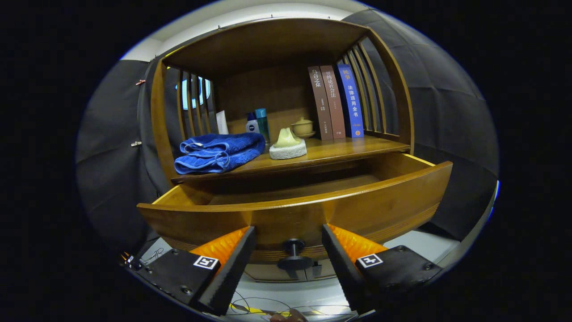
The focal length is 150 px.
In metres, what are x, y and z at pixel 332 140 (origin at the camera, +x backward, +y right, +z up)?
(-0.382, 0.116, 0.083)

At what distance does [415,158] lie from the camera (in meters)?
0.194

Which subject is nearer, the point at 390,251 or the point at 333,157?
the point at 390,251

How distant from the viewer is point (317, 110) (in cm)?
37.8

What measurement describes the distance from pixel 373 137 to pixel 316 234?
0.346 meters

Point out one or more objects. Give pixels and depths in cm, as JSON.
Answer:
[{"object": "countertop", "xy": [339, 154], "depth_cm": 24.8}, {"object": "soap dish", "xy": [288, 145], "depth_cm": 26.6}, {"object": "blue towel", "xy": [216, 153], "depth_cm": 26.1}, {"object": "lidded cup", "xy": [303, 127], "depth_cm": 45.4}]

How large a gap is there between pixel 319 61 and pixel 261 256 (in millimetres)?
712

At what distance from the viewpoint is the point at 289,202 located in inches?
5.31

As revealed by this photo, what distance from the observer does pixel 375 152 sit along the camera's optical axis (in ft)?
0.768

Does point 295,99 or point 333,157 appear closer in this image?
point 333,157

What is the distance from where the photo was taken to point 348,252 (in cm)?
8.1

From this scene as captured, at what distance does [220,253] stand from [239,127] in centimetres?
55.1

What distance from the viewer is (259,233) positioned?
13.9 cm

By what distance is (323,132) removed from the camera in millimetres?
399

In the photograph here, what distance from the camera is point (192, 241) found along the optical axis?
0.489 feet

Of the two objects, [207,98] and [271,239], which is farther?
[207,98]

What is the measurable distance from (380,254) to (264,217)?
0.108 m

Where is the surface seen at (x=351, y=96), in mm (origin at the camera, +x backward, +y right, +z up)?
(-339, 175, 226)
